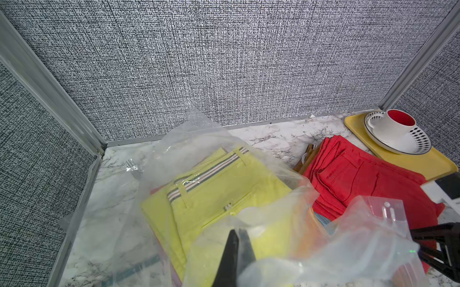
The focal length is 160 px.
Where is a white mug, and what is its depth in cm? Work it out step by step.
Pixel: (396, 122)
Endpoints: (385, 112), (400, 137)
Size in the image = sqrt((400 - 385)**2 + (137 - 112)**2) = 29 px
Actual size ~ 9.1 cm
Distance from the camera = focal length * actual size / size in the image = 160 * 9.1 / 29 = 50.2 cm
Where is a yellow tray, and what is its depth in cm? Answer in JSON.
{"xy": [419, 162], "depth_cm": 52.5}
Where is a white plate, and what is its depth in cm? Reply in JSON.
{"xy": [414, 142], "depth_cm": 55.6}
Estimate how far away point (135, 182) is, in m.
0.446
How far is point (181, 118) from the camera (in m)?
0.567
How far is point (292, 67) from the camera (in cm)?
53.9
